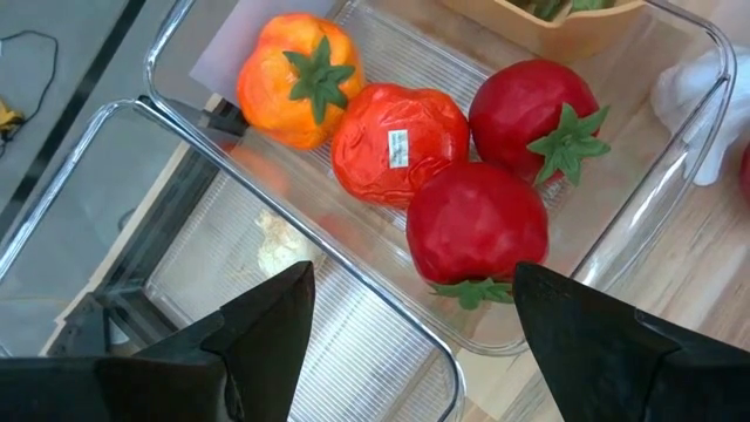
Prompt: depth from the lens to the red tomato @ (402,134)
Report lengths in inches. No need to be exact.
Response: 8 in

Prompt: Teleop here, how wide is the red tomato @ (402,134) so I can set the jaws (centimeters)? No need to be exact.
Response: 8 cm

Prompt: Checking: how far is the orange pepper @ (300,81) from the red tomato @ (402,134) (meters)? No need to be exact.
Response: 0.07 m

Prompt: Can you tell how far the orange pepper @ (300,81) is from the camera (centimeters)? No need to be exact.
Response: 22 cm

